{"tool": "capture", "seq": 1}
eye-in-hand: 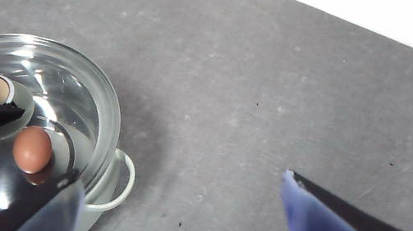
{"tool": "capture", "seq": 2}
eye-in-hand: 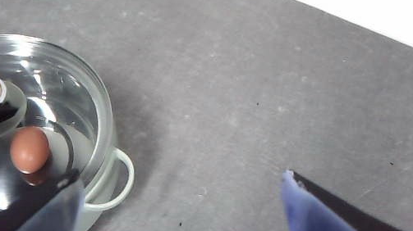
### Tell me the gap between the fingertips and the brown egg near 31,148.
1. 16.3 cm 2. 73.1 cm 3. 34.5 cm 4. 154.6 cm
3.

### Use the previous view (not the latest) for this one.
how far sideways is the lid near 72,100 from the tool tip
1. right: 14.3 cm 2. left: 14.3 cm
2.

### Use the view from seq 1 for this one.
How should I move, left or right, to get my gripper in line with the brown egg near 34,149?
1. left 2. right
1.

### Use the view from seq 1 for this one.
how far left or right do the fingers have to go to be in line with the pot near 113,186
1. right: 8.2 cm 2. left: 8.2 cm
2.

